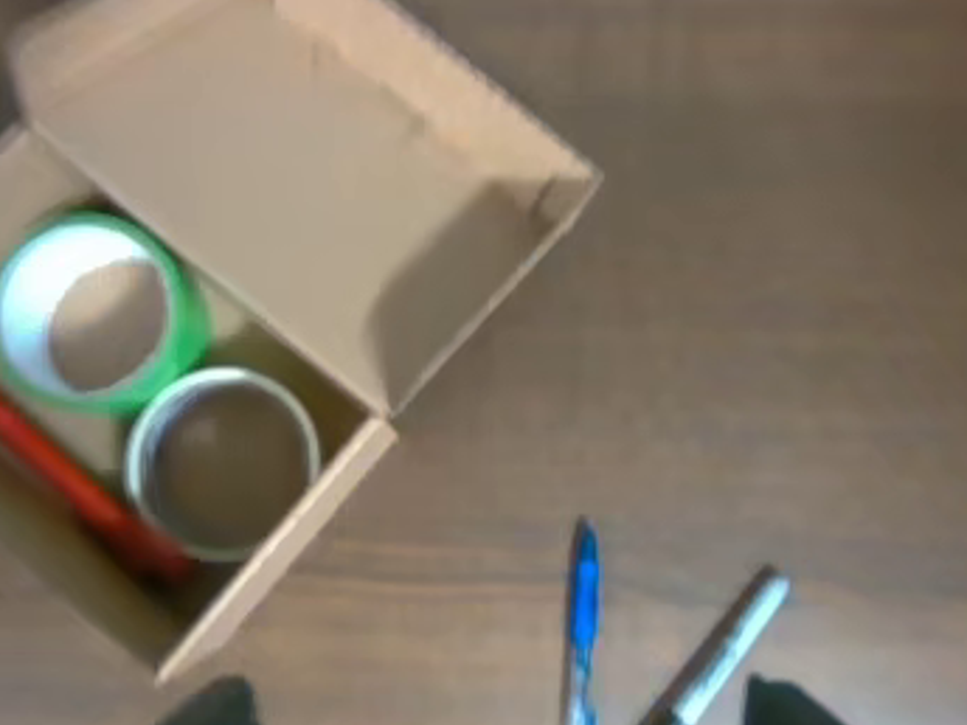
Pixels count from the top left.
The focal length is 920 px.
From the camera's perspective, should a hand pushing the green roll sideways away from the gripper start on its right or left side?
right
Reading the camera's view from left to right, is the gripper reached before the green roll?
no
